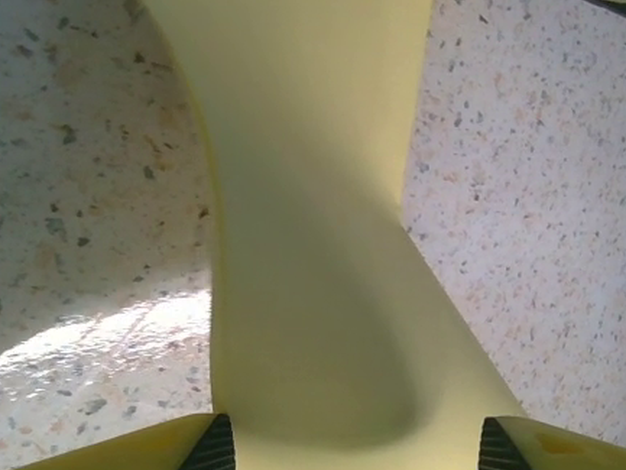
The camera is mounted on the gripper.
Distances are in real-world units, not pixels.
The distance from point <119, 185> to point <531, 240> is 149 mm.
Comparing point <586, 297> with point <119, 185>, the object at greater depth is point <586, 297>.
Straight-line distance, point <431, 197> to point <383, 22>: 53 mm.
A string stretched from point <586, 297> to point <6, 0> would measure 232 mm.
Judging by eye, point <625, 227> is 243 mm from the camera.
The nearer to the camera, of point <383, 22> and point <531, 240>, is point <383, 22>.
